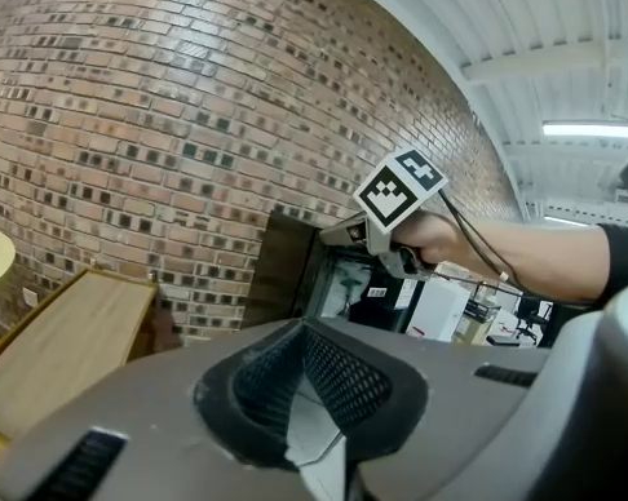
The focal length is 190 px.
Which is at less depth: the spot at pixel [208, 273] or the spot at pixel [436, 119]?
the spot at pixel [208, 273]
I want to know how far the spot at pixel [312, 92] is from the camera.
roughly 65.0 centimetres
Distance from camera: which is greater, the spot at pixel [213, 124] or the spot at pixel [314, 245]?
the spot at pixel [213, 124]
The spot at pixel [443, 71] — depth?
roughly 98.5 centimetres
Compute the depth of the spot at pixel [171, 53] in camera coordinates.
roughly 36.3 centimetres
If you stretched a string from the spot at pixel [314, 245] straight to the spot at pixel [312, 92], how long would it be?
roughly 69.8 centimetres
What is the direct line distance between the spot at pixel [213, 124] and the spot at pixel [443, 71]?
roughly 173.6 centimetres
